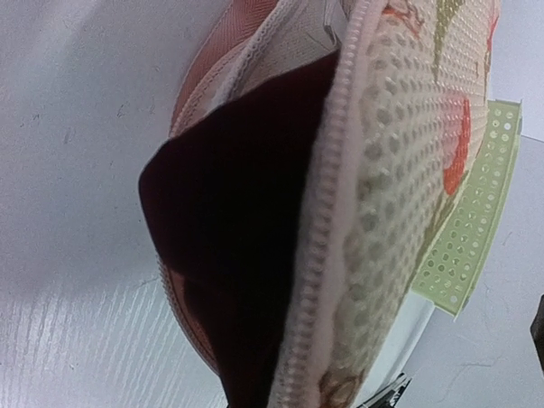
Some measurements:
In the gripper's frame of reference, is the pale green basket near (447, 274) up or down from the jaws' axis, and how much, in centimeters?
It's 12.7 centimeters down.
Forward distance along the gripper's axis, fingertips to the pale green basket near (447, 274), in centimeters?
Close to 21.0 centimeters.
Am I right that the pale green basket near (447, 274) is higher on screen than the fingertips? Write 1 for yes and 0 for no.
1.
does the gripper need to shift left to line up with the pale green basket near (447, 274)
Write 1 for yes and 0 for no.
0
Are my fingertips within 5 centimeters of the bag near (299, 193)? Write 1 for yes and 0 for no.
0
